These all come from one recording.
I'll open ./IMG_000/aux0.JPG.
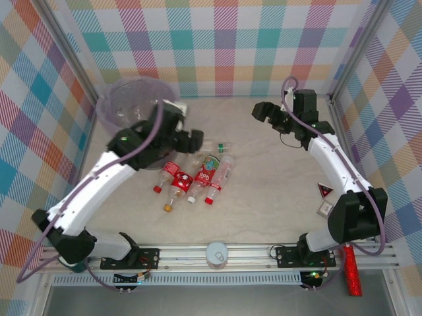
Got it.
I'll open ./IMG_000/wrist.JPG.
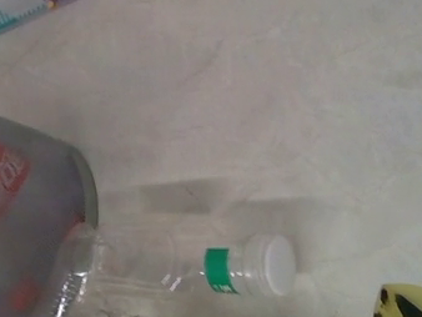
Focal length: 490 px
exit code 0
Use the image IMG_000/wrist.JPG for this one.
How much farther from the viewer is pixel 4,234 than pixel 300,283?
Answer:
Approx. 5.5cm.
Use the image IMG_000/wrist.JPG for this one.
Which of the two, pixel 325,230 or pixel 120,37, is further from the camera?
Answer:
Pixel 120,37.
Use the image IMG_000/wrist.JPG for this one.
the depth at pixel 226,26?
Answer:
Approx. 44.3cm.
